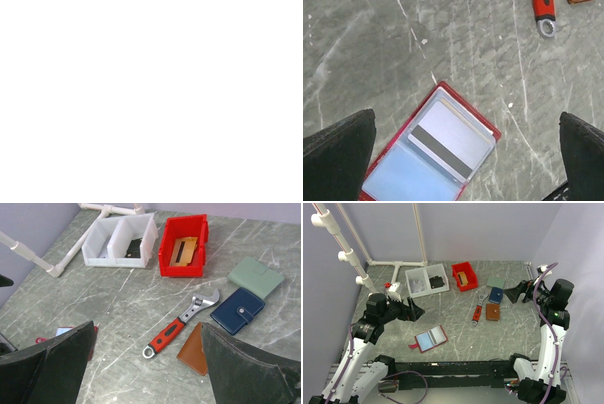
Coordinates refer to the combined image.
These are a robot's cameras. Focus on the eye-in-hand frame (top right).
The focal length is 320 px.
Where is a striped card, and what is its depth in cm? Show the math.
Pixel: (451, 139)
Edge pixels: (423, 116), (480, 162)
Apparent size = √((480 − 423)² + (162 − 116)²) = 73 px
Physical size ≈ 8.7 cm
Distance from the camera = focal length × physical size / apparent size = 320 × 8.7 / 73 = 38.1 cm
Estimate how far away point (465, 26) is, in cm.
42.6
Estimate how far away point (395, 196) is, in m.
0.336
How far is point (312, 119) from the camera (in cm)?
32.3
